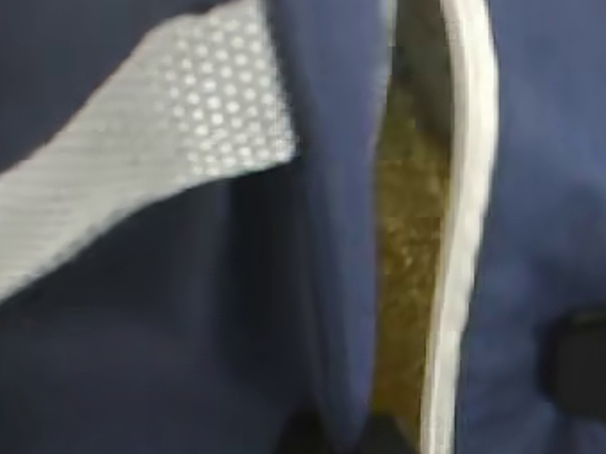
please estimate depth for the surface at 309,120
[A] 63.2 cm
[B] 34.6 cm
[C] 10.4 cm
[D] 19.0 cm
C
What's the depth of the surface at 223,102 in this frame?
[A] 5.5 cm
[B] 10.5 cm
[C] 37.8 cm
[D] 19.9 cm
B
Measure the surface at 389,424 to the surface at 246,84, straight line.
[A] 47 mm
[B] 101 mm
A
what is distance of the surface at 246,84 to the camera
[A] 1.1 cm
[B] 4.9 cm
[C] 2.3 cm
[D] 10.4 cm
D
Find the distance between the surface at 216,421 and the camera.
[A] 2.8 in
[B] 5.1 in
B
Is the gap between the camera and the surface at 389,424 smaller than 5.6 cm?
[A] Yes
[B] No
B
